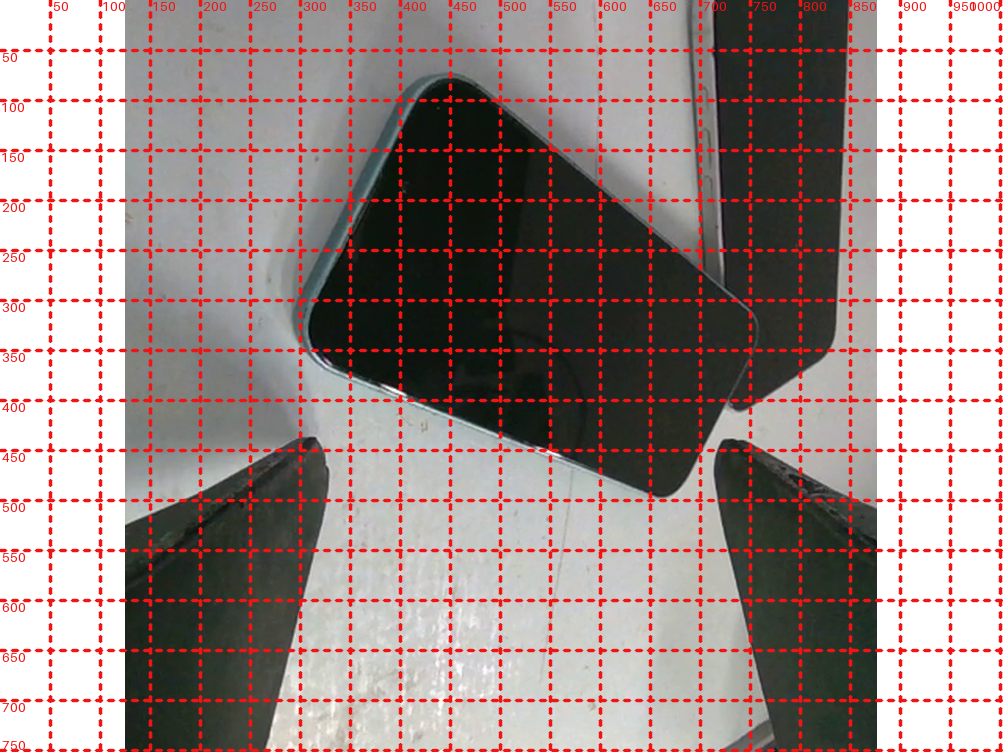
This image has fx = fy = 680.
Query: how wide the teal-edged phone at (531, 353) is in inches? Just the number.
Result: 2.8
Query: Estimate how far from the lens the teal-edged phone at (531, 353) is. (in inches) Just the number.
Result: 7.2
